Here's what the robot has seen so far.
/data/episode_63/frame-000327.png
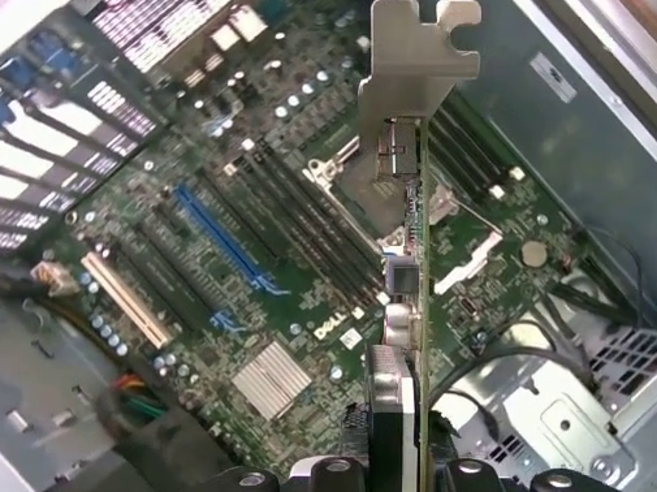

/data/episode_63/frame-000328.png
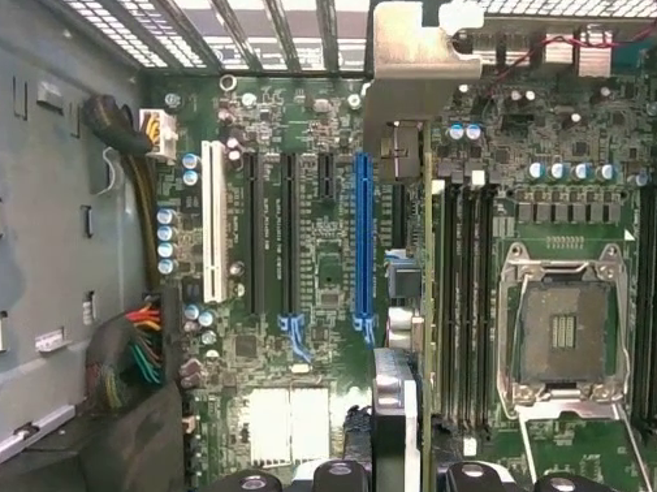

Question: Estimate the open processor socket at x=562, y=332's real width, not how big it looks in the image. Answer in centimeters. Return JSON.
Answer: {"estimate_cm": 7.6}

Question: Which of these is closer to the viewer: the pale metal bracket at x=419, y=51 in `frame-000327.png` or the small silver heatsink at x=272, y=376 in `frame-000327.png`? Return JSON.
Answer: {"estimate": "pale metal bracket"}

